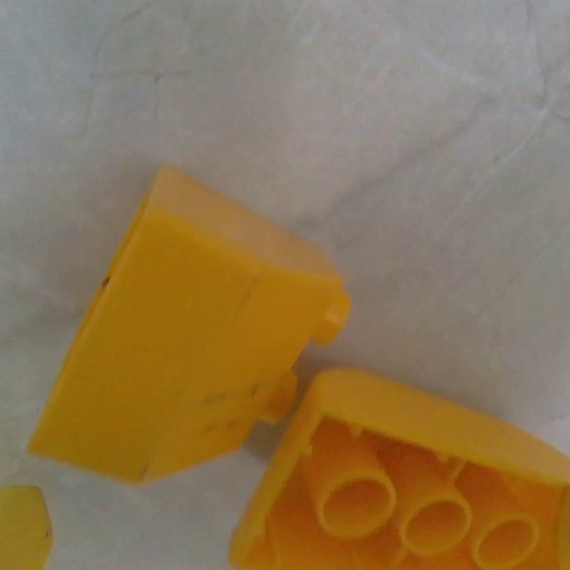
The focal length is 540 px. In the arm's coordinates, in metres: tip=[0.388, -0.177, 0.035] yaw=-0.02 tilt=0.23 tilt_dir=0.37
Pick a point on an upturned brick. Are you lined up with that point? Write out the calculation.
Upturned brick: at (413, 507)
Going straight down, the gripper lands at: (302, 513)
Offset right in the image ≈ 0.017 m
Offset up in the image ≈ 0.005 m
Image right, in the arm's axes = (cos(yaw), sin(yaw)) = (cos(-0.02), sin(-0.02)) = (1.000, -0.020)
Image up, in the arm's axes = (-sin(yaw), cos(yaw)) = (0.020, 1.000)
Move = offset right × image right + offset up × image up = 0.017 × (1.000, -0.020) + 0.005 × (0.020, 1.000) = (0.017, 0.005) m
Target = tip + move = (0.388, -0.177) + (0.017, 0.005) = (0.405, -0.172) m
Length of the move = √(0.017² + 0.005²) = 0.018 m
Lined up (within 0.02 m)? 0.018 < 0.02, so yes
